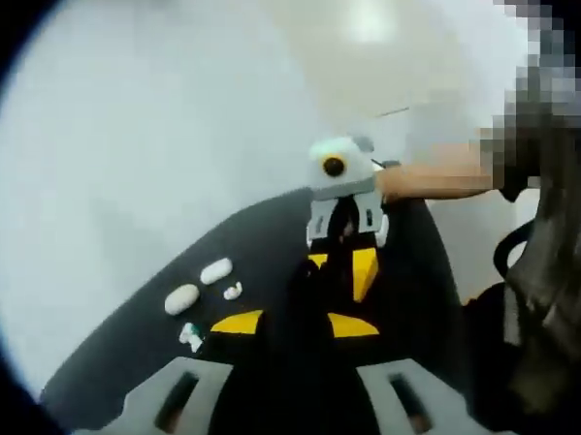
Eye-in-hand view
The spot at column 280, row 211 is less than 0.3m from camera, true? no
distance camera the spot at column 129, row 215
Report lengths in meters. About 0.502m from the camera.
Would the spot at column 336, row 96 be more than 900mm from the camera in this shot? no
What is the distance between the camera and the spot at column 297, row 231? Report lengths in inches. 14.8in or so.
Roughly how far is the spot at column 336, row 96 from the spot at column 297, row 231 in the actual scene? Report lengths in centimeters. Around 53.3cm, point to point.
